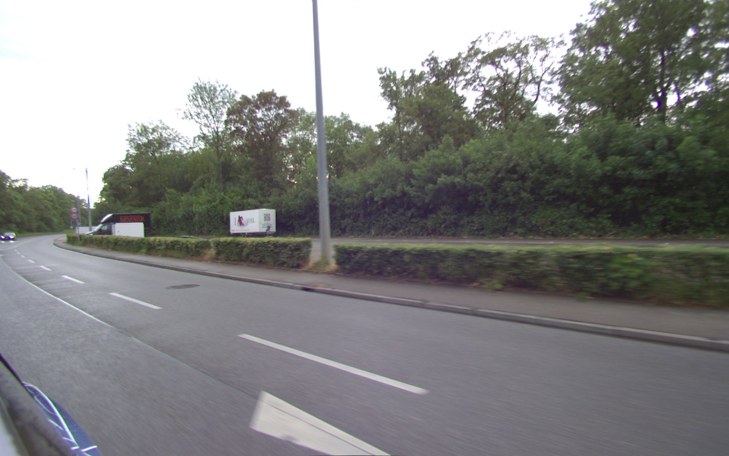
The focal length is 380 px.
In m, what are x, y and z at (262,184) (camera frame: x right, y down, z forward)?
(-11.47, -4.89, 45.11)

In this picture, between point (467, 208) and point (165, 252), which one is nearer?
point (165, 252)

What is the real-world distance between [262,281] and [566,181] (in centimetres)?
1815

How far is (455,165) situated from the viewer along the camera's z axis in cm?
2533

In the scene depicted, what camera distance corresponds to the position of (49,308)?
7581mm

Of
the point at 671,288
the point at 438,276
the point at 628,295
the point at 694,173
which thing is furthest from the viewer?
the point at 694,173

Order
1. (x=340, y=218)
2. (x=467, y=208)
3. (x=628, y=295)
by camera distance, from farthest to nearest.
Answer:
(x=340, y=218), (x=467, y=208), (x=628, y=295)

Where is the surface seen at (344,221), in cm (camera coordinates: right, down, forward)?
(-128, -43, 3355)

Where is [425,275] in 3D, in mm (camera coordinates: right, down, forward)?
(1555, 1092, 8783)

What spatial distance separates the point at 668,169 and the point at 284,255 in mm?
18327

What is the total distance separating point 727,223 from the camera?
1781cm

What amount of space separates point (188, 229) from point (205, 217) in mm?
7036

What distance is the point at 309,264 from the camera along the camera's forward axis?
12.0 meters

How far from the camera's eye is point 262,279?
1092 cm

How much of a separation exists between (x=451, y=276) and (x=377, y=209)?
22.8 meters

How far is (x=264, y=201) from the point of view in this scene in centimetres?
4366

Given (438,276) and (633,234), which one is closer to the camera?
(438,276)

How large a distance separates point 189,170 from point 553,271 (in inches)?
2504

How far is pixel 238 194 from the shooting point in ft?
154

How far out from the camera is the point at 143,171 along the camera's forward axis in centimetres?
5940

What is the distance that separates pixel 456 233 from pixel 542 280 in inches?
783

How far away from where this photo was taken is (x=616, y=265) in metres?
6.38

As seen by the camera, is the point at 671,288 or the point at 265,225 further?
the point at 265,225
